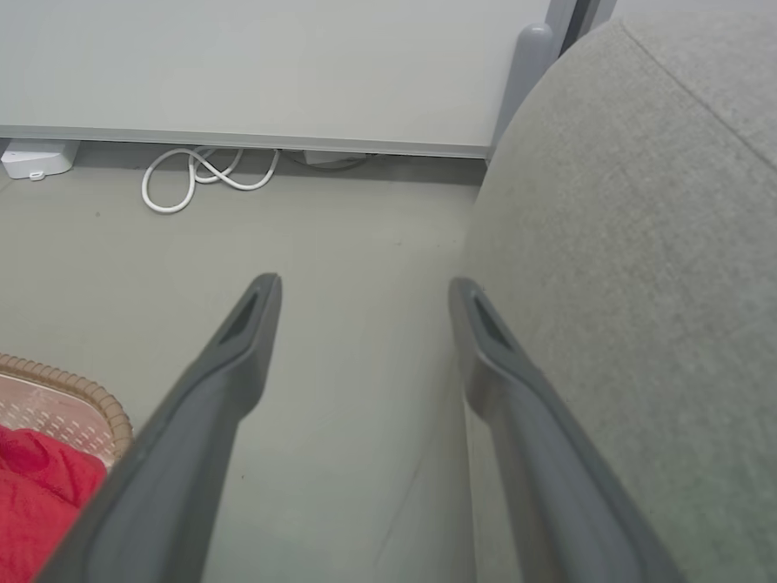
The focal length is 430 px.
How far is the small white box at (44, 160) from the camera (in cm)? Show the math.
True size ~ 10.3 cm
Endpoints: (1, 159), (73, 161)
Apparent size = sqrt((73 - 1)**2 + (161 - 159)**2) = 72 px
Distance from the camera = focal length * true size / apparent size = 430 * 10.3 / 72 = 61.5 cm
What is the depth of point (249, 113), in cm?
57.8
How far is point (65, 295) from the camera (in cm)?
49.4
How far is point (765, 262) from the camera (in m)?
0.099
